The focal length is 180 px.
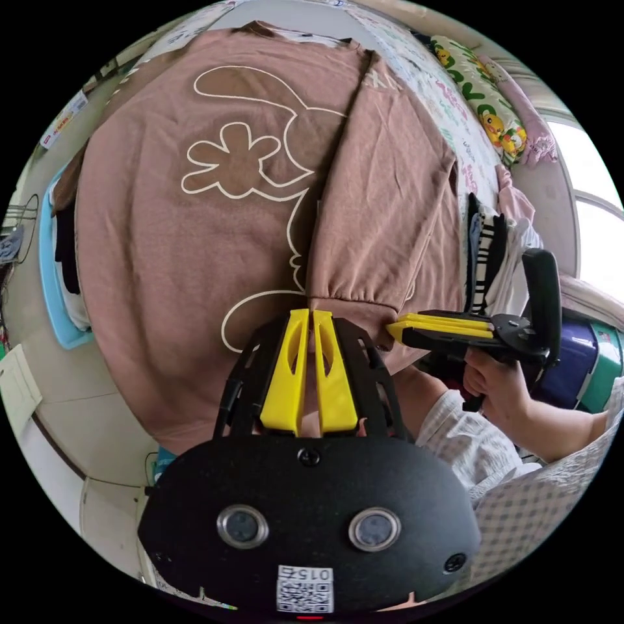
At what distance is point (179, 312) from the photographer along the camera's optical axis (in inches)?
4.41

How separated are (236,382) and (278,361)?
21mm

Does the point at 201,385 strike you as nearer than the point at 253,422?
No

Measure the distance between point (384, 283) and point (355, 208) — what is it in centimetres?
7.3

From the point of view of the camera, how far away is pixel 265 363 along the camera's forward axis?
8.0 cm

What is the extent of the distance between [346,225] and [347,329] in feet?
0.296

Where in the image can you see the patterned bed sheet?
[448,123]

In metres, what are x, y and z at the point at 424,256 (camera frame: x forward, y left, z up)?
(0.193, -0.136, 0.074)

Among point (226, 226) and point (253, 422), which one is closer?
point (253, 422)

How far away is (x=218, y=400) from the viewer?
0.447 feet

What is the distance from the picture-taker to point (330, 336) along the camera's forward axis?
0.096 metres

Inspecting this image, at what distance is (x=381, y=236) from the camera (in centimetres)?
16.2

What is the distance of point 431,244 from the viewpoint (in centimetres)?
19.5

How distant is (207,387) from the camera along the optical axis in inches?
5.15

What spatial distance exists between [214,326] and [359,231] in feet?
0.465

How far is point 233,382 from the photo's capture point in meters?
0.072

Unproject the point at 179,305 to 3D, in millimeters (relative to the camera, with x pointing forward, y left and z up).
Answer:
(111, 96, 8)
